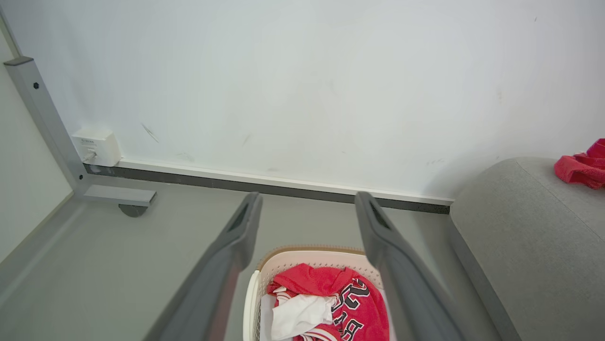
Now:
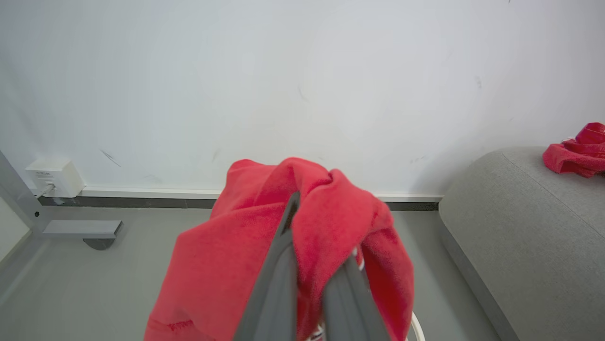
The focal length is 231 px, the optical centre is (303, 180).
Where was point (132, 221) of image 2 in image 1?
[163, 194]
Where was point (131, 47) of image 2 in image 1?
[186, 32]
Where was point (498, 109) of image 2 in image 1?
[516, 121]
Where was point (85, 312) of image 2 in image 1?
[118, 270]
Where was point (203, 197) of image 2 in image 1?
[228, 179]
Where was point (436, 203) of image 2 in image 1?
[446, 207]
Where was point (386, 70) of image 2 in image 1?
[414, 74]
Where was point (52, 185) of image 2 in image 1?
[93, 153]
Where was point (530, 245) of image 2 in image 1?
[535, 246]
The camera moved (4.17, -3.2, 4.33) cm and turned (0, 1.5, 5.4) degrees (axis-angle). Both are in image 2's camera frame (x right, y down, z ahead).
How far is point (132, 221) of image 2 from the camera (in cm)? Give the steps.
In image 1: (163, 194)
Lens distortion: small
Without the rotation = (163, 194) rotated by (0, -1.5, -5.4) degrees = (157, 208)
Parallax in x = 157 - 132 = 25 px
Pixels from centre = 157 - 303 = -146 px
Depth = (focal length × move right - pixels from centre × move ahead) / parallax = (231 × 4.17 - (-146) × 4.33) / 25 = (963.27 - (-632.18)) / 25 = 1595.45 / 25 = 63.8 cm
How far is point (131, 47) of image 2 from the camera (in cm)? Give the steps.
In image 1: (186, 32)
Lens distortion: too large to triangulate
Depth by eye ≈ 42.8 cm
